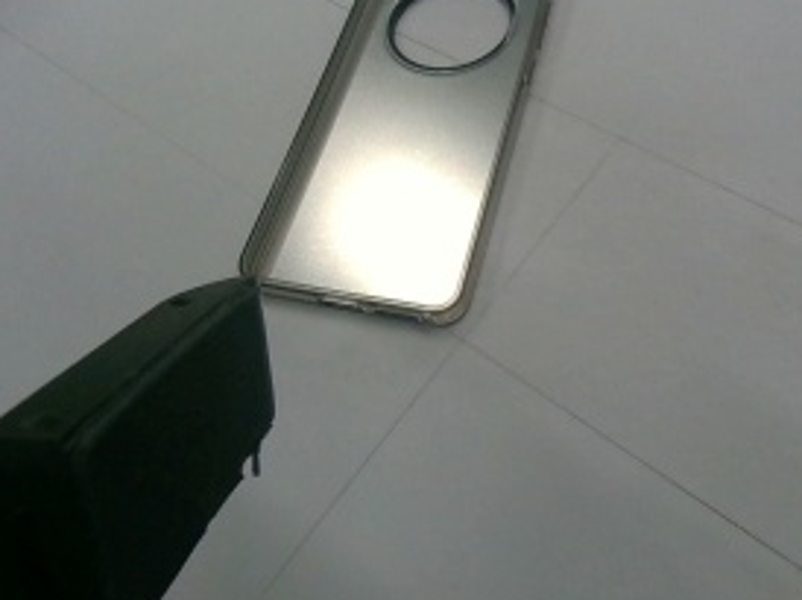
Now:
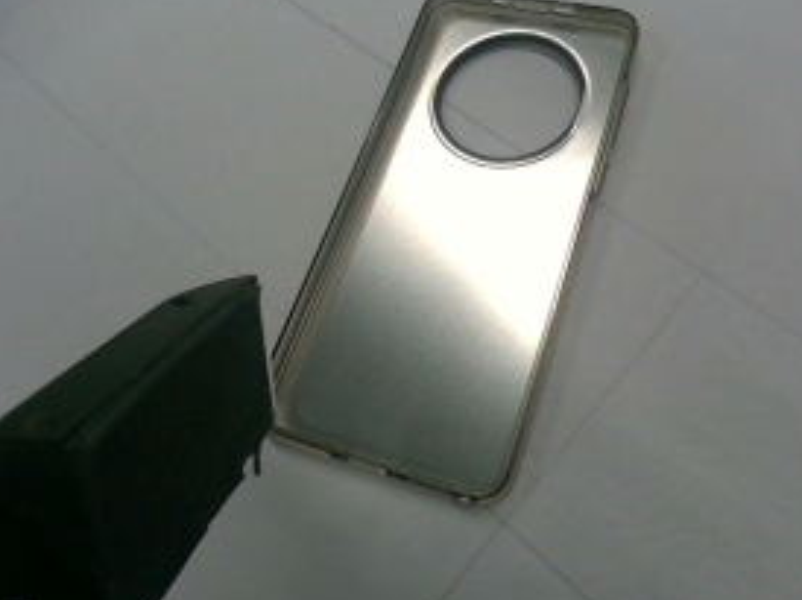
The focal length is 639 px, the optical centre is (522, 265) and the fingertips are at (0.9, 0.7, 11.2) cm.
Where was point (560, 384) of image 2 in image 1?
[504, 230]
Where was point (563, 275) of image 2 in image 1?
[500, 149]
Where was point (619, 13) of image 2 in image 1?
out of view
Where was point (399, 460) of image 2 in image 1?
[369, 295]
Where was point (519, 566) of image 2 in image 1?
[476, 371]
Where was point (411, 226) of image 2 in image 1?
[370, 123]
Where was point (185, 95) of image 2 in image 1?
[168, 44]
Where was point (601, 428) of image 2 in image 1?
[542, 260]
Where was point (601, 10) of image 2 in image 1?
out of view
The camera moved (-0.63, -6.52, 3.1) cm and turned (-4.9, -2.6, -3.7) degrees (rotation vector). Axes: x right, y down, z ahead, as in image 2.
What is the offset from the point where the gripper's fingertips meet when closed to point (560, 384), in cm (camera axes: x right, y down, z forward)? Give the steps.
In image 1: (504, 230)
Lens distortion: small
Corrected for the turn = (504, 230) rotated by (4.9, 2.6, 3.7) degrees = (537, 175)
Parallax in y = 175 - 384 = -209 px
Pixels from centre = 175 - 265 = -90 px
Depth = (focal length · move down - pixels from centre · move ahead) / parallax = (639 · (-6.52) - (-90) · 3.1) / (-209) = (-4166.28 - (-279)) / (-209) = -3887.28 / (-209) = 18.6 cm
Right of the camera = (x - centre x) · depth / focal length = (560 - 522) · 18.6 / 639 = 1.1 cm
Down from the camera = (y - centre y) · depth / focal length = (384 - 265) · 18.6 / 639 = 3.5 cm
Offset = (right, down, depth) - fingertips = (1.1, 3.5, 18.6) - (0.9, 0.7, 11.2) = (0.2, 2.8, 7.4) cm
If I closed now, would that point be between the fingertips? no
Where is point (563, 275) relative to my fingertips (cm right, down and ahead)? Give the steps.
In image 1: (500, 149)
Lens distortion: small
Corrected for the turn = (500, 149) rotated by (4.9, 2.6, 3.7) degrees = (538, 91)
Parallax in y = 91 - 275 = -184 px
Pixels from centre = 91 - 265 = -174 px
Depth = (focal length · move down - pixels from centre · move ahead) / parallax = (639 · (-6.52) - (-174) · 3.1) / (-184) = (-4166.28 - (-539.4)) / (-184) = -3626.88 / (-184) = 19.7 cm
Right of the camera = (x - centre x) · depth / focal length = (563 - 522) · 19.7 / 639 = 1.3 cm
Down from the camera = (y - centre y) · depth / focal length = (275 - 265) · 19.7 / 639 = 0.3 cm
Offset = (right, down, depth) - fingertips = (1.3, 0.3, 19.7) - (0.9, 0.7, 11.2) = (0.4, -0.4, 8.5) cm
If I closed now, would that point be between the fingertips? no
